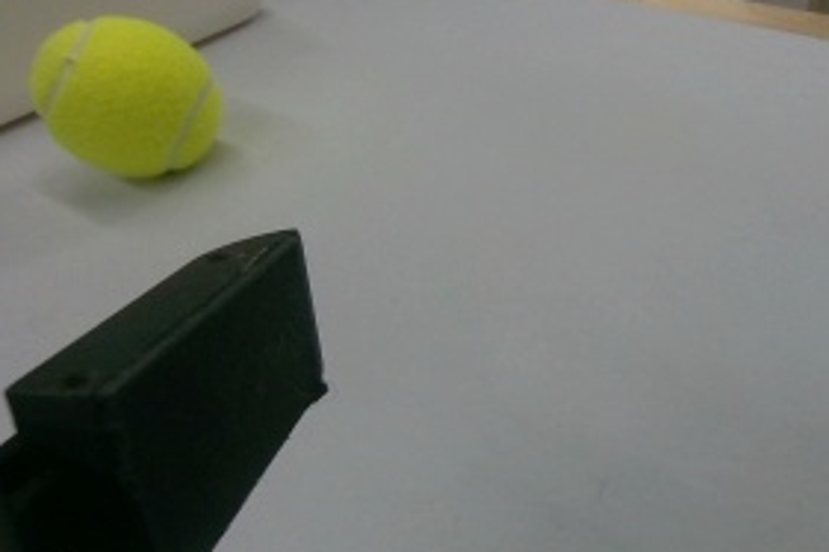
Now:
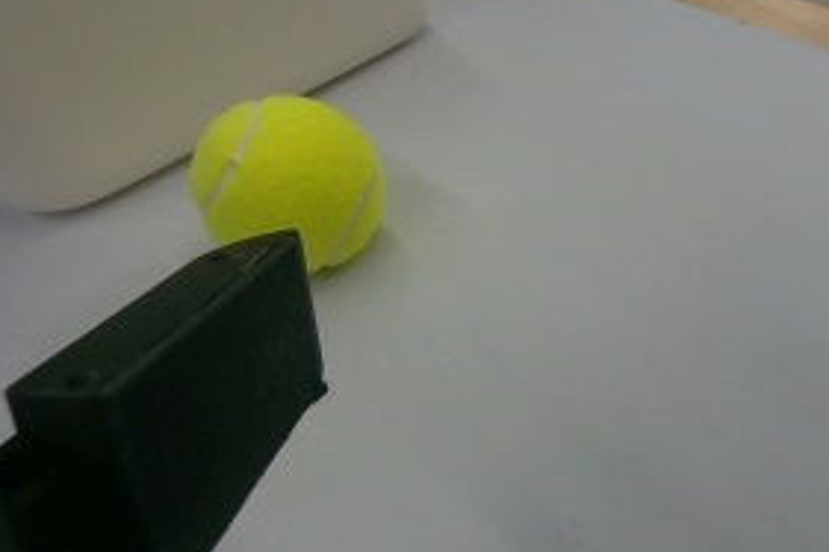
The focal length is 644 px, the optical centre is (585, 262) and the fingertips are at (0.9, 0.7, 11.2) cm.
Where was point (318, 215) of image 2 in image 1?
[154, 105]
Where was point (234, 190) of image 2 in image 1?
[73, 84]
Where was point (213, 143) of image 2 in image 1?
[50, 49]
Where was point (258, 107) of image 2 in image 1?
[90, 24]
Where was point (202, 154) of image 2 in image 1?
[40, 61]
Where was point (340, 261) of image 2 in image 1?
[185, 164]
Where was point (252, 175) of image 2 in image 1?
[88, 70]
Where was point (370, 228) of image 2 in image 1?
[209, 133]
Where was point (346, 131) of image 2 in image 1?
[178, 43]
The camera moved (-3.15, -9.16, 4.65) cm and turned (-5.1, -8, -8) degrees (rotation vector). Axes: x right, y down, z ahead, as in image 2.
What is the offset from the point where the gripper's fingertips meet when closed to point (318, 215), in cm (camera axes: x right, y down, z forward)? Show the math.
Same point in image 1: (154, 105)
Lens distortion: small
Corrected for the turn = (154, 105) rotated by (5.1, 8, 8) degrees = (291, 7)
Disparity in y = 7 - 215 = -208 px
Pixels from centre = 7 - 262 = -255 px
Depth = (focal length * move down - pixels from centre * move ahead) / disparity = (644 * (-9.16) - (-255) * 4.65) / (-208) = (-5899.04 - (-1185.75)) / (-208) = -4713.29 / (-208) = 22.7 cm
Right of the camera = (x - centre x) * depth / focal length = (318 - 585) * 22.7 / 644 = -9.4 cm
Down from the camera = (y - centre y) * depth / focal length = (215 - 262) * 22.7 / 644 = -1.7 cm
Offset = (right, down, depth) - fingertips = (-9.4, -1.7, 22.7) - (0.9, 0.7, 11.2) = (-10.3, -2.4, 11.5) cm
Would closing now pinch that exact spot? no
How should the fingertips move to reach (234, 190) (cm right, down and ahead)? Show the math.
Same point in image 1: (73, 84)
Lens distortion: small
Corrected for the turn = (73, 84) rotated by (5.1, 8, 8) degrees = (223, -20)
Disparity in y = -20 - 190 = -210 px
Pixels from centre = -20 - 262 = -282 px
Depth = (focal length * move down - pixels from centre * move ahead) / disparity = (644 * (-9.16) - (-282) * 4.65) / (-210) = (-5899.04 - (-1311.3)) / (-210) = -4587.74 / (-210) = 21.8 cm
Right of the camera ~ -12.0 cm
Down from the camera ~ -2.5 cm
Offset = (right, down, depth) - fingertips = (-12.0, -2.5, 21.8) - (0.9, 0.7, 11.2) = (-12.9, -3.2, 10.6) cm
Would closing now pinch that exact spot? no
